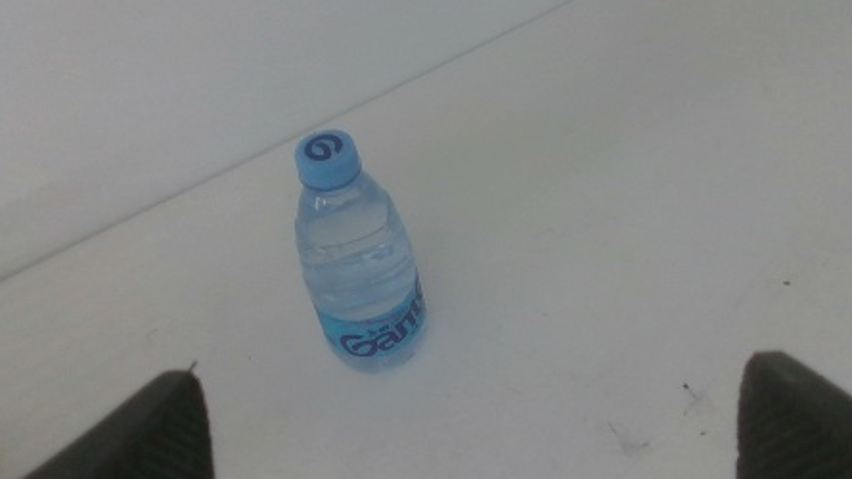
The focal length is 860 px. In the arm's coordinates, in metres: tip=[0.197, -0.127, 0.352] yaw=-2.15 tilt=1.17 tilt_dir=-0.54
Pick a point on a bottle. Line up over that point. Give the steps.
Bottle: at (357, 251)
Spot straight below the gripper: below the picture
Gap right in the picture ~ -0.076 m
Gap up in the picture ~ 0.244 m
Picture right, in the arm's axes = (cos(yaw), sin(yaw)) = (cos(-2.15), sin(-2.15)) = (-0.547, -0.837)
Picture up, in the arm's axes = (-sin(yaw), cos(yaw)) = (0.837, -0.547)
Move = gap right * picture right + gap up * picture up = -0.076 * (-0.547, -0.837) + 0.244 * (0.837, -0.547) = (0.246, -0.070) m
Goal = tip + move = (0.197, -0.127) + (0.246, -0.070) = (0.443, -0.197) m
Length of the move = sqrt(0.246**2 + (-0.070)**2) = 0.256 m
Lined up before moving (within 0.02 m)? 0.256 >= 0.02, so no
